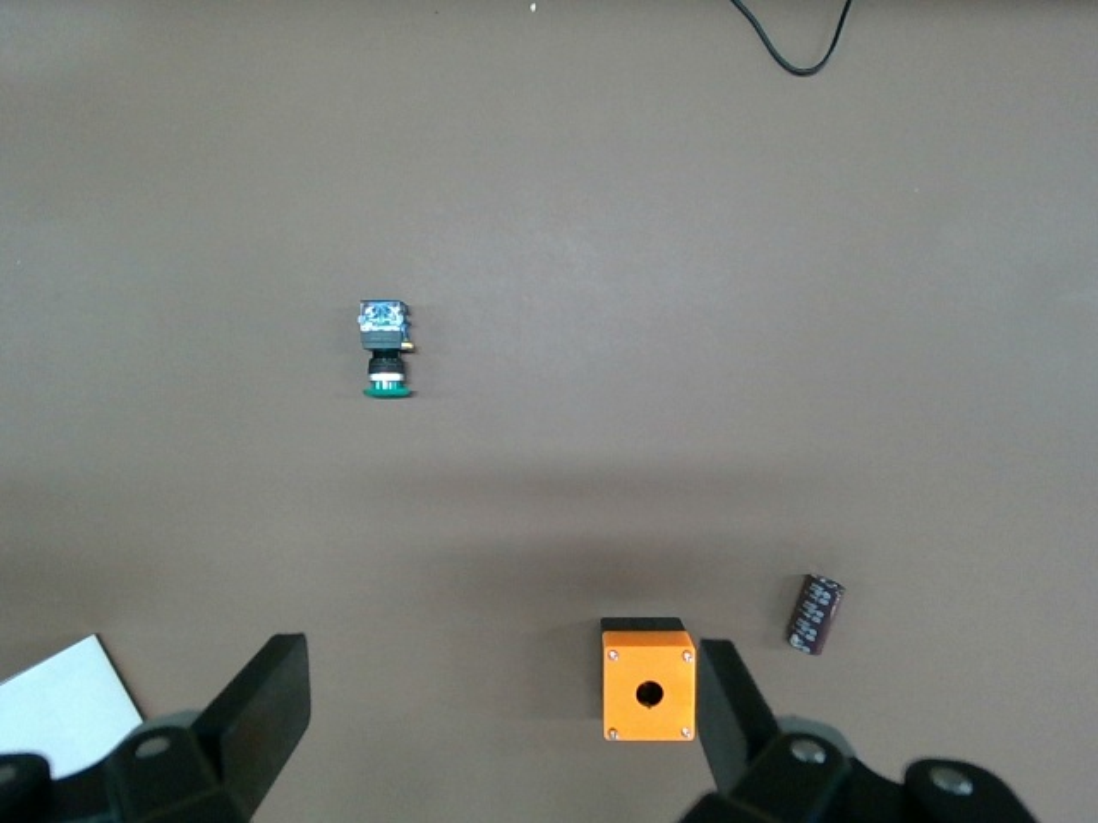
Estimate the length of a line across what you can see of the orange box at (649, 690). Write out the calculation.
True size ≈ 9.5 cm
Edge pixels: (649, 619), (649, 739)
Size in the image = 739 - 619 = 120 px
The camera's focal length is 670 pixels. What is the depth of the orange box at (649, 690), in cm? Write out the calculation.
Distance = focal length * true size / size in the image = 670 * 9.5 / 120 = 53.0 cm
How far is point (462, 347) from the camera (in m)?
0.569
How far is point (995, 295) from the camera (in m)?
0.559
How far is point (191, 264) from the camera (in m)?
0.566
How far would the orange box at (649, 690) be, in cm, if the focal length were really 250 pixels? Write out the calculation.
Distance = focal length * true size / size in the image = 250 * 9.5 / 120 = 19.8 cm
